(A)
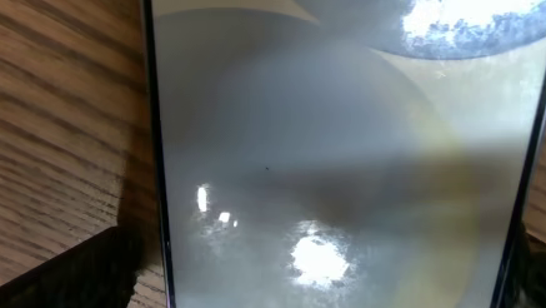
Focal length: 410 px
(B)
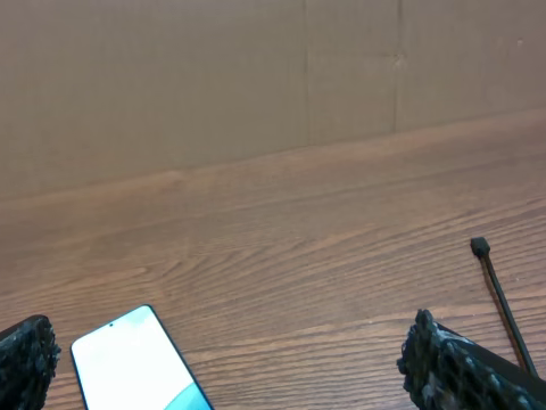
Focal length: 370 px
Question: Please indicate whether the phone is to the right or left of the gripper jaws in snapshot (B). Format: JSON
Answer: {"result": "left"}

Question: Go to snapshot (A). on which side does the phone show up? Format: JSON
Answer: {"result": "right"}

